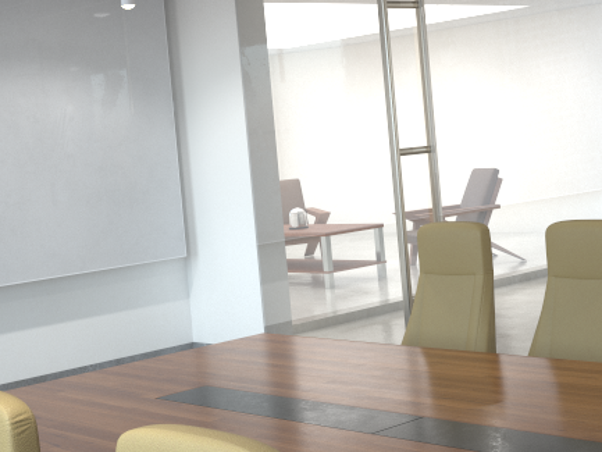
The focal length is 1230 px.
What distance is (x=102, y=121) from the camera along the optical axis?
9.98 m

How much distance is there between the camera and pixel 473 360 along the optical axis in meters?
5.21

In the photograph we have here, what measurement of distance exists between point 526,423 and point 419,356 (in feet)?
4.47

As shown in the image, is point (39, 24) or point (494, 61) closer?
point (494, 61)

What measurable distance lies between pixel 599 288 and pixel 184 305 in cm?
577

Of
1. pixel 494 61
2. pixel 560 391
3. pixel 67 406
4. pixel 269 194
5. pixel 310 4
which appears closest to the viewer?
pixel 560 391

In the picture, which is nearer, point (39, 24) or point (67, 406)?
point (67, 406)

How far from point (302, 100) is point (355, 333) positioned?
5.94 ft

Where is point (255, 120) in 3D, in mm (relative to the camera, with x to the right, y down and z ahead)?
(-369, -850, 9871)

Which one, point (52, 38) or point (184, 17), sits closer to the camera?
point (52, 38)

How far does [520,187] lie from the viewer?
8.01 m

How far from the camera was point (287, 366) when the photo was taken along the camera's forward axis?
5.45 m

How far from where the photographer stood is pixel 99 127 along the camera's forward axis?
9.96 m

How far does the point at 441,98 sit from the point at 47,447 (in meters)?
4.78

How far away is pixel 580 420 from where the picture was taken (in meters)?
4.04

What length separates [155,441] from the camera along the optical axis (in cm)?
214

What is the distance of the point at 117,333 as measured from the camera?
10.3 meters

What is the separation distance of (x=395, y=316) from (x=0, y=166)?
320 cm

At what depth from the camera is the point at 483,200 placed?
8.25 m

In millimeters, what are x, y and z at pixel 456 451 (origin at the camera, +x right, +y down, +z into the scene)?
(474, 684, 3795)

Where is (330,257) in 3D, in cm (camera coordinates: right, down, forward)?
(22, 24, 941)

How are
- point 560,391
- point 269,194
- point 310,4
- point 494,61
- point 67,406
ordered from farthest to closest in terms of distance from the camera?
1. point 269,194
2. point 310,4
3. point 494,61
4. point 67,406
5. point 560,391

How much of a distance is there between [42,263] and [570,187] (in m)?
4.19
